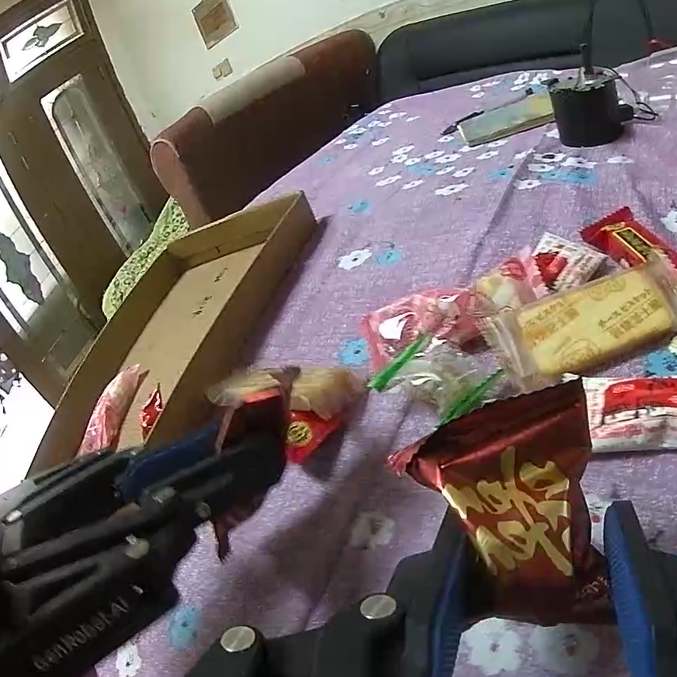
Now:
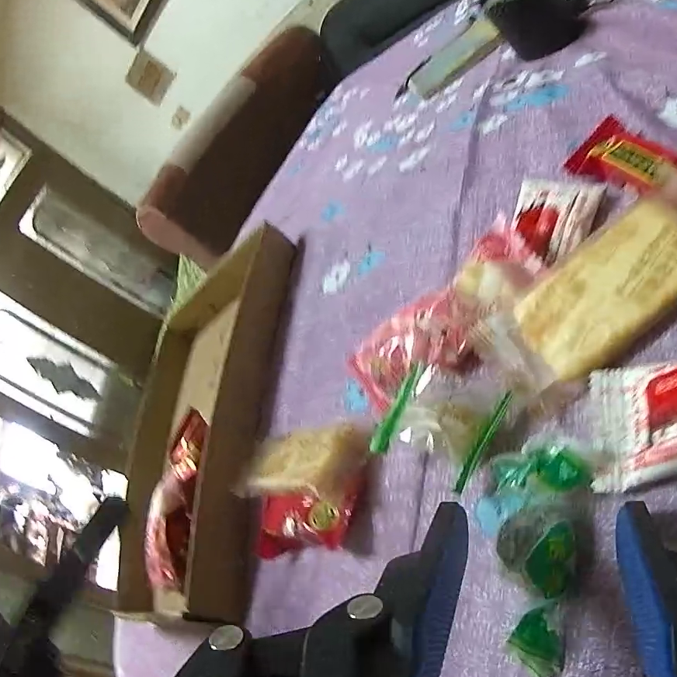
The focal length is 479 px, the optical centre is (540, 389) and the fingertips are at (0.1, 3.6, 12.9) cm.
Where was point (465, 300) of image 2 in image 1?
[482, 298]
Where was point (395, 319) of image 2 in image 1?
[418, 296]
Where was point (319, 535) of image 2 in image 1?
[286, 448]
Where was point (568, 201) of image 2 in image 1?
[577, 257]
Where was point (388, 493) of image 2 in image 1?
[364, 431]
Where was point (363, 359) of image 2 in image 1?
[377, 320]
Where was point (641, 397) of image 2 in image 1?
[600, 395]
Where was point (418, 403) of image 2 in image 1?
[423, 360]
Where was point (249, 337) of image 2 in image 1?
[255, 282]
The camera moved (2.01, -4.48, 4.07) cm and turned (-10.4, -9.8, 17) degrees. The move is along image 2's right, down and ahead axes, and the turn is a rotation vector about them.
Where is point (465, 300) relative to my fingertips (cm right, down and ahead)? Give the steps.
Match in image 1: (482, 298)
Lens distortion: small
Without the rotation = (482, 298) rotated by (10.4, 9.8, -17) degrees = (524, 216)
Shift in y = 216 - 300 = -84 px
Pixels from centre = 216 - 389 = -173 px
Depth = (focal length × move down - pixels from centre × move ahead) / shift = (479 × (-4.48) - (-173) × 4.07) / (-84) = (-2145.92 - (-704.11)) / (-84) = -1441.81 / (-84) = 17.2 cm
Right of the camera = (x - centre x) × depth / focal length = (465 - 540) × 17.2 / 479 = -2.7 cm
Down from the camera = (y - centre y) × depth / focal length = (300 - 389) × 17.2 / 479 = -3.2 cm
Offset = (right, down, depth) - fingertips = (-2.7, -3.2, 17.2) - (0.1, 3.6, 12.9) = (-2.8, -6.8, 4.3) cm
Between the fingers? no
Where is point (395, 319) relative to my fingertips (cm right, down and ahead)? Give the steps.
Match in image 1: (418, 296)
Lens distortion: small
Without the rotation = (418, 296) rotated by (10.4, 9.8, -17) degrees = (463, 237)
Shift in y = 237 - 319 = -82 px
Pixels from centre = 237 - 389 = -152 px
Depth = (focal length × move down - pixels from centre × move ahead) / shift = (479 × (-4.48) - (-152) × 4.07) / (-82) = (-2145.92 - (-618.64)) / (-82) = -1527.28 / (-82) = 18.6 cm
Right of the camera ≈ -5.9 cm
Down from the camera ≈ -2.8 cm
Offset = (right, down, depth) - fingertips = (-5.9, -2.8, 18.6) - (0.1, 3.6, 12.9) = (-6.0, -6.4, 5.7) cm
Between the fingers? no
